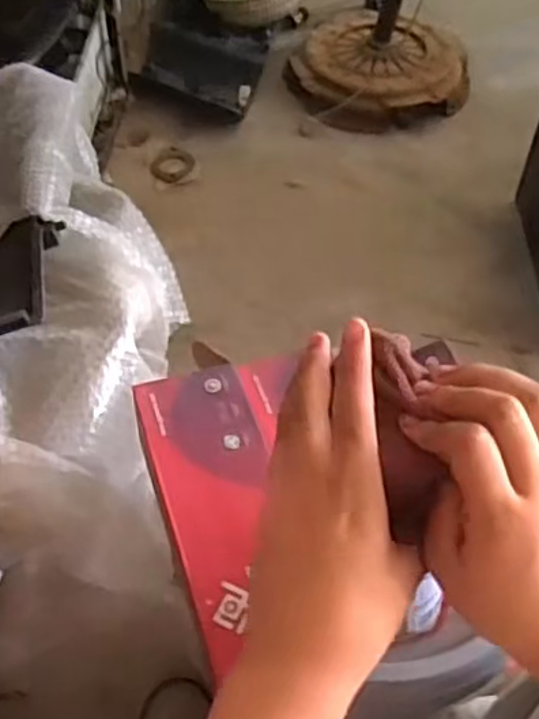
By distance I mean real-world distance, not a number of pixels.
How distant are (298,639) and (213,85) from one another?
1.458 metres

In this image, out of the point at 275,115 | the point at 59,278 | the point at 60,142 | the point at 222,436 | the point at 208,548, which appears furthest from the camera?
the point at 275,115

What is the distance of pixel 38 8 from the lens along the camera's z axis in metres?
1.461

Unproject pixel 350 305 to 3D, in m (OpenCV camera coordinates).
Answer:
(0.127, -0.084, 1.270)

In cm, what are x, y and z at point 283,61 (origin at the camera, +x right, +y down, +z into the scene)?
(2.7, -59.3, 163.1)

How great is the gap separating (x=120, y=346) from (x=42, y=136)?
336 millimetres

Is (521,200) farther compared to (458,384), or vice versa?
(521,200)

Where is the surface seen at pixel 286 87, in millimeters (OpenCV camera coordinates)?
(32, -532, 1603)

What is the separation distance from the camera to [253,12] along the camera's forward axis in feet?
5.637

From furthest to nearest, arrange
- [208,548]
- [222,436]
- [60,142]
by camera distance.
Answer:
[60,142] → [222,436] → [208,548]

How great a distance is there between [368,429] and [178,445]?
10.41 inches

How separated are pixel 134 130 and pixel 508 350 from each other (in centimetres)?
82.3

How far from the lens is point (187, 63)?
1641mm

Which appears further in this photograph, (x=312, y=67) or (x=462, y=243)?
(x=312, y=67)

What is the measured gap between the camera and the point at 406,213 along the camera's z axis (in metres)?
1.394

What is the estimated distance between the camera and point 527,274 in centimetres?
130.1

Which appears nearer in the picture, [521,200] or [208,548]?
[208,548]

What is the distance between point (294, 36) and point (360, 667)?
166.1 cm

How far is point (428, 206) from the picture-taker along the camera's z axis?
1.395 metres

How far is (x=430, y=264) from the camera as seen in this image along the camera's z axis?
4.348 feet

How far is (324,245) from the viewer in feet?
4.453

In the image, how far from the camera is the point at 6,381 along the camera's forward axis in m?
0.742

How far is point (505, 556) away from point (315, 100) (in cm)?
137.5
